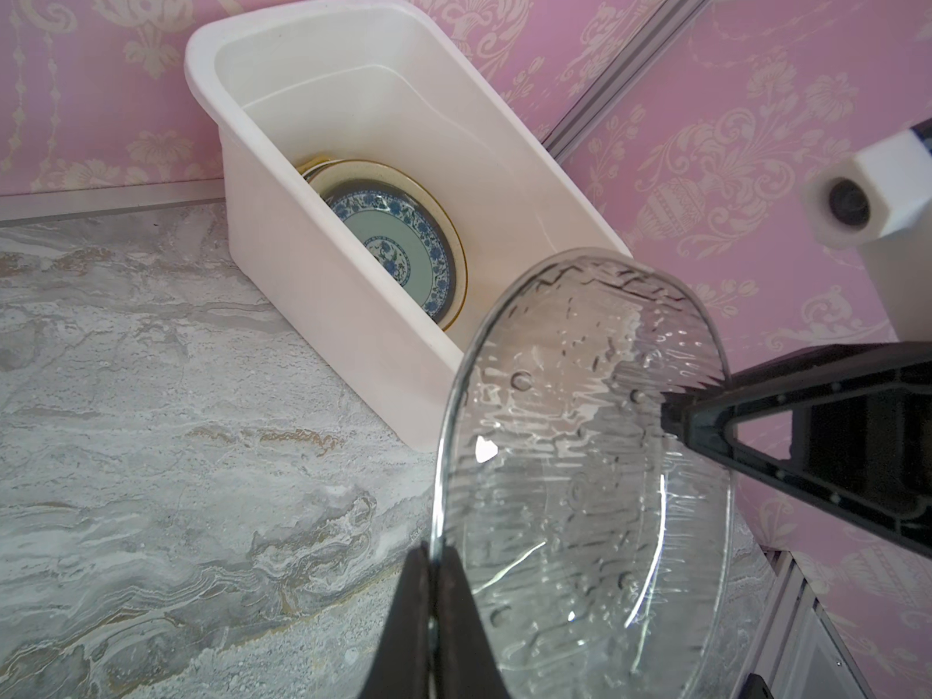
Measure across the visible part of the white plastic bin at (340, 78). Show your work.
Actual size ≈ 26.3 cm
Edge pixels: (261, 289), (485, 82)
Size in pixels = √((485 - 261)² + (289 - 82)²) = 305 px
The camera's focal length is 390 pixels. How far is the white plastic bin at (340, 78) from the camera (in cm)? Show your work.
Depth = focal length × actual size / size in pixels = 390 × 26.3 / 305 = 33.6 cm
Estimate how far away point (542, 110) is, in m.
0.615
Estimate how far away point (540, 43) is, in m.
0.478
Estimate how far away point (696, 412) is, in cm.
15.3
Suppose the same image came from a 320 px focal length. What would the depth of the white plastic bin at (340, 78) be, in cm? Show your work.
Depth = focal length × actual size / size in pixels = 320 × 26.3 / 305 = 27.6 cm
